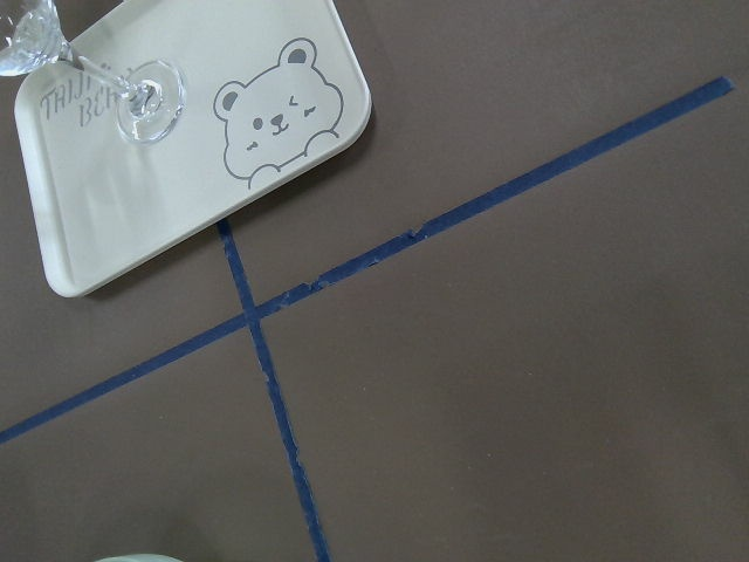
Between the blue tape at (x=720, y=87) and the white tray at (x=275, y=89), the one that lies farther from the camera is the white tray.
